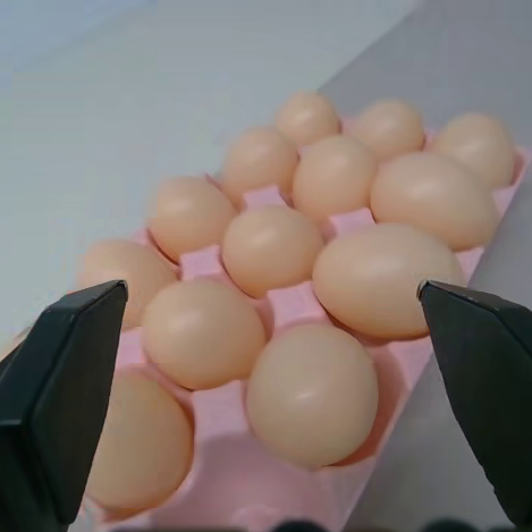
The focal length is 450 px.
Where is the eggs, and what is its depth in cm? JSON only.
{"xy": [306, 391], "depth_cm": 12.6}
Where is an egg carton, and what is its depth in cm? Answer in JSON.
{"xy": [275, 306], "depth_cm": 16.1}
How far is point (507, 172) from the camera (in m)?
0.192
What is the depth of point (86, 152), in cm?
34.6
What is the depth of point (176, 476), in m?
0.134
